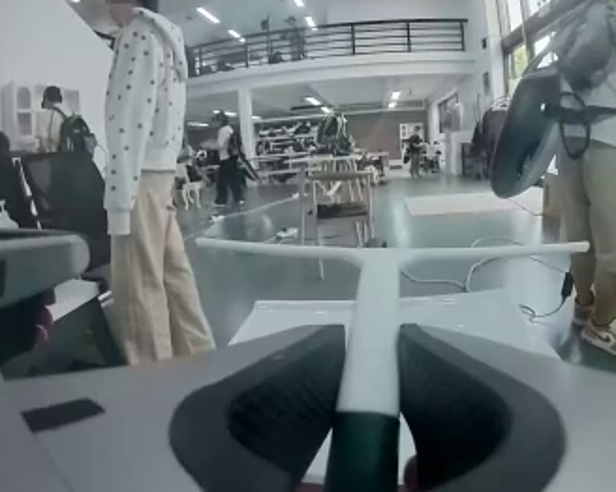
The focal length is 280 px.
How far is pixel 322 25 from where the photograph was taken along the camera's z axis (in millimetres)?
4995

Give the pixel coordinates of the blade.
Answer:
(387,252)

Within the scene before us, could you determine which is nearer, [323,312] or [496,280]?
[323,312]

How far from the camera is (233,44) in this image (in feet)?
18.830

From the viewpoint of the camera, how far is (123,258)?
2.982ft

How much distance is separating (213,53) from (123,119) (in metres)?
6.913

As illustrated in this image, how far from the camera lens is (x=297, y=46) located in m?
5.335

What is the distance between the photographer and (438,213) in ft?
9.509

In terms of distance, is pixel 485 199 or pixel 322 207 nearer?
pixel 322 207

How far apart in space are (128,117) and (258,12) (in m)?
6.832

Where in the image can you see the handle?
(365,367)

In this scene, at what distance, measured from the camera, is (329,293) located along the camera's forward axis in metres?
1.717

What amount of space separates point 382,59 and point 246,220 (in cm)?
419.8

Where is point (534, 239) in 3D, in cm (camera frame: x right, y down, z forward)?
(179.9, 1.9, 184.7)

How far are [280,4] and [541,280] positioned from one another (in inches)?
280.69

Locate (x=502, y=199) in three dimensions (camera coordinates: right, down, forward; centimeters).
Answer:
(237.5, -50.0, 294.2)

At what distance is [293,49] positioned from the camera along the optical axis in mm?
5413

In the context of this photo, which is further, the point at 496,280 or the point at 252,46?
the point at 252,46

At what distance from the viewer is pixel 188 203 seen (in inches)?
199.58
